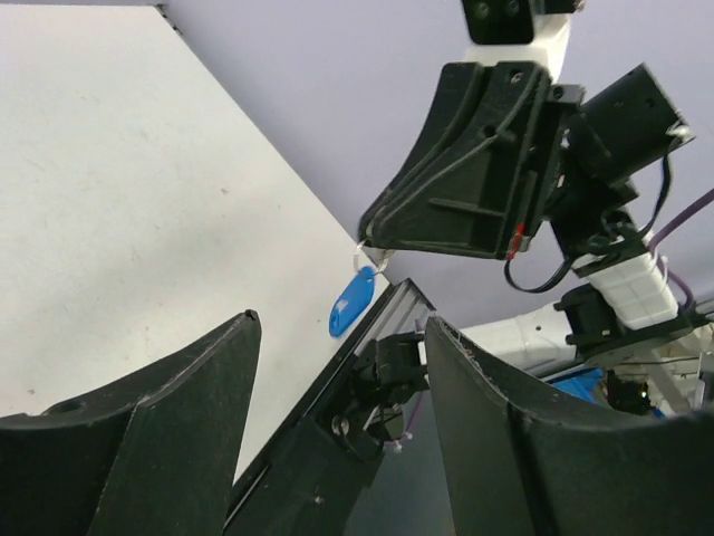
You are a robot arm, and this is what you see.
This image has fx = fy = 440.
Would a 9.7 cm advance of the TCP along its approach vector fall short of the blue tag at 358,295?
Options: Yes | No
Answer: No
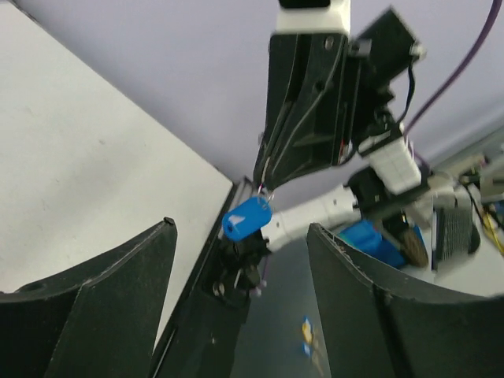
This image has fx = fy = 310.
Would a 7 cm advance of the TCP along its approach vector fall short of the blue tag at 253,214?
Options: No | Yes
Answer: No
